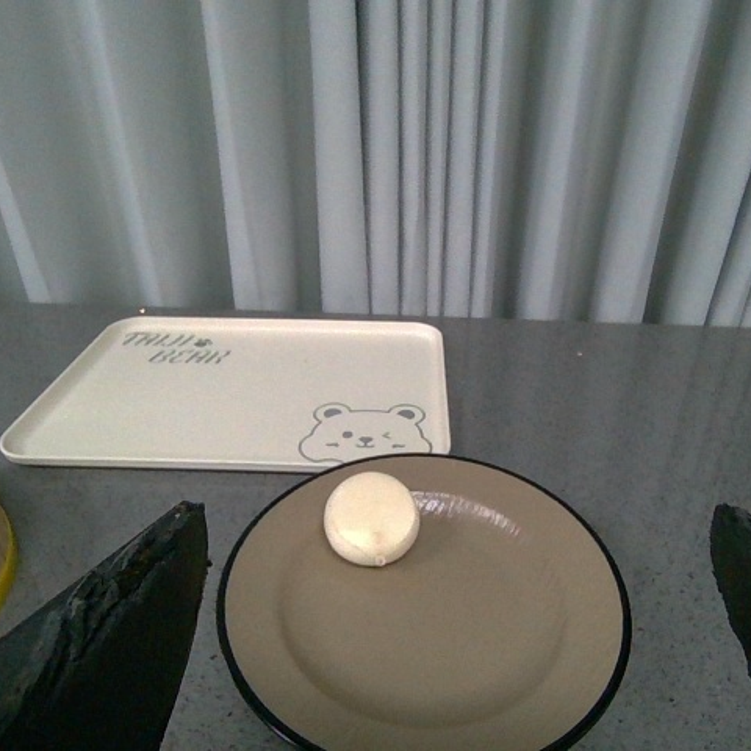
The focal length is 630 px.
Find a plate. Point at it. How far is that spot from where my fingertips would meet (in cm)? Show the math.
Where the fingertips would meet: pixel (443, 523), depth ≈ 10.0 cm
Plate: pixel (485, 642), depth ≈ 34.5 cm
Ahead = object depth - fingertip depth = 34.5 - 10.0 = 24.5 cm
Right of the fingertips ≈ 4.3 cm
Down from the fingertips ≈ 12.1 cm
Distance = √(ahead² + right² + down²) = √(24.5² + 4.3² + 12.1²) = 27.7 cm
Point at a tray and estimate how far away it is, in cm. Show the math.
Position in the image: (263, 395)
Opposite edges: (45, 390), (446, 398)
Size in pixels = √((446 - 45)² + (398 - 390)²) = 401 px
Physical size ≈ 37.8 cm
Distance from the camera = focal length · physical size / size in pixels = 630 · 37.8 / 401 = 59.4 cm
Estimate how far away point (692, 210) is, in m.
0.686
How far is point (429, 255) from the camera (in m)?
0.715
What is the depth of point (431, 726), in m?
0.303
